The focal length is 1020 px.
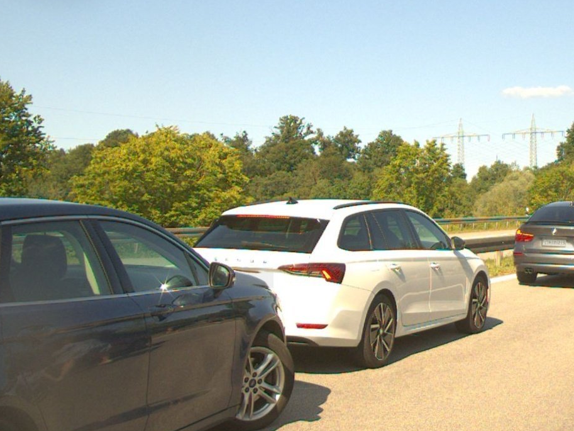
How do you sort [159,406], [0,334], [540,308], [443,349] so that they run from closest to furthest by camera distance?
[0,334], [159,406], [443,349], [540,308]

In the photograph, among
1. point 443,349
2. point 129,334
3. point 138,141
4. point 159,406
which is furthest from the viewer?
point 138,141

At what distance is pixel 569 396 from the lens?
779 cm

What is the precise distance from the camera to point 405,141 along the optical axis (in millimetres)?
76173

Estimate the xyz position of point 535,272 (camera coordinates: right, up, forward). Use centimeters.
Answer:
(448, -98, 1799)

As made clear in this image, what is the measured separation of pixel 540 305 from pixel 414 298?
5.30 meters

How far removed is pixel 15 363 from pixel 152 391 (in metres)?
1.09

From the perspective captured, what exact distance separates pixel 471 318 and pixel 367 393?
356 centimetres

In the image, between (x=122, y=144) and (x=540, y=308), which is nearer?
(x=540, y=308)

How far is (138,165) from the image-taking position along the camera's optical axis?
4759cm

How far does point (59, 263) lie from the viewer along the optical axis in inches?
208

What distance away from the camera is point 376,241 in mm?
9280

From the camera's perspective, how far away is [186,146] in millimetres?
47814

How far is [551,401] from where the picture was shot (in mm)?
7622

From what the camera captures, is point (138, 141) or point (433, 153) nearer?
point (138, 141)

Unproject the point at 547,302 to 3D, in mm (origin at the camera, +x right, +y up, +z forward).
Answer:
(3884, -1243, 14895)

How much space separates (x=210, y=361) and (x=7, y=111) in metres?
36.4

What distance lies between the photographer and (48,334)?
14.7ft

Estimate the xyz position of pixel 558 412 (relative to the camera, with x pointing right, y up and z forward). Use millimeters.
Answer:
(1965, -1364, 7216)

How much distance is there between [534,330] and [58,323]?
8.05 metres

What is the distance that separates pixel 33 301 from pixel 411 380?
4.13m

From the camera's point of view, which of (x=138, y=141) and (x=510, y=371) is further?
(x=138, y=141)

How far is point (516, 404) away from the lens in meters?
7.49
